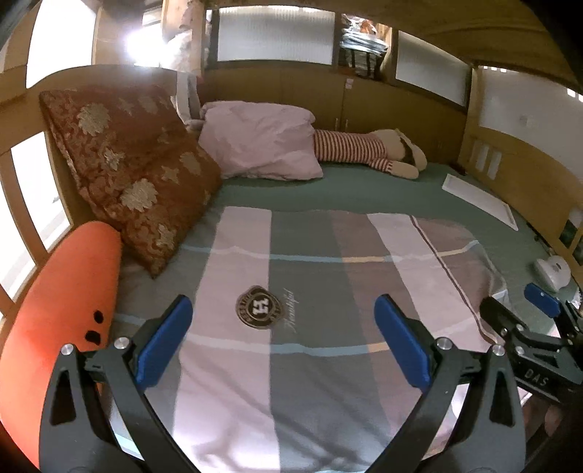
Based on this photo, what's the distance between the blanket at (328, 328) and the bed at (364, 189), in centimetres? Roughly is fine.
59 centimetres
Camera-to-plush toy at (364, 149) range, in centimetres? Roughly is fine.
97 centimetres
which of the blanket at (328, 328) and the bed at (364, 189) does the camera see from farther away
The bed
